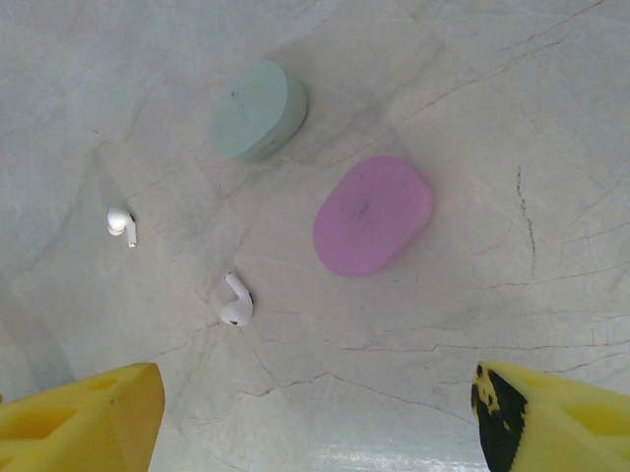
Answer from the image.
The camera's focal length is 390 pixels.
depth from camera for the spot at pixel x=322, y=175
210 mm
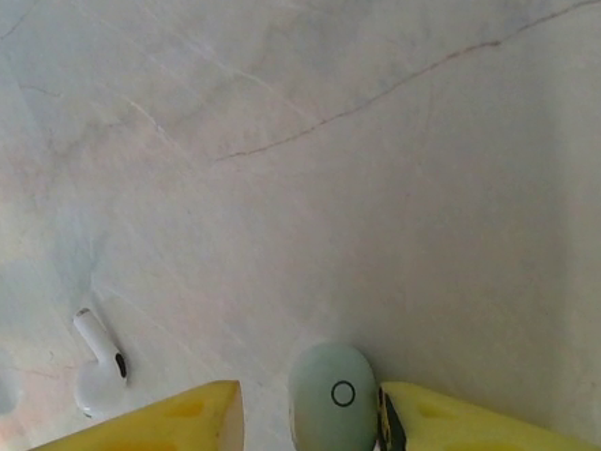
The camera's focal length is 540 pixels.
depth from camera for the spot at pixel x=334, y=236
94 mm
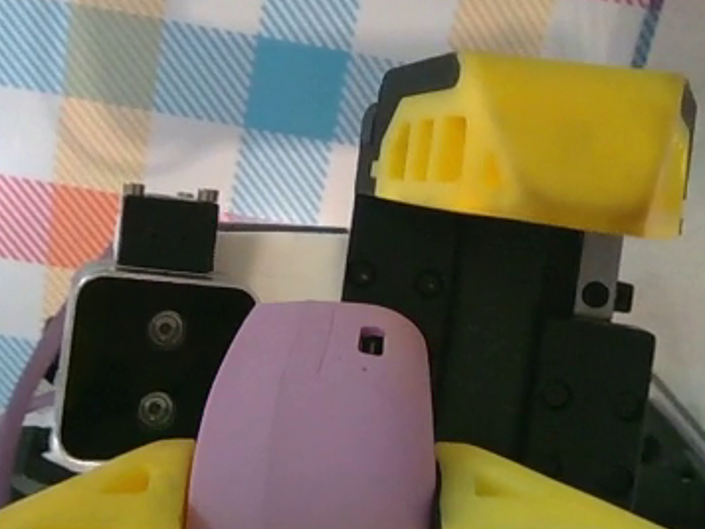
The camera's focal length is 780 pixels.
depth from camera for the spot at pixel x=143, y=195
177 mm
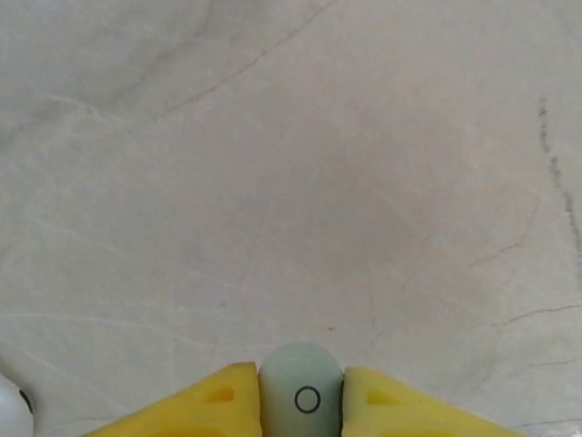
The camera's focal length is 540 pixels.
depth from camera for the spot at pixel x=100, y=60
139 mm
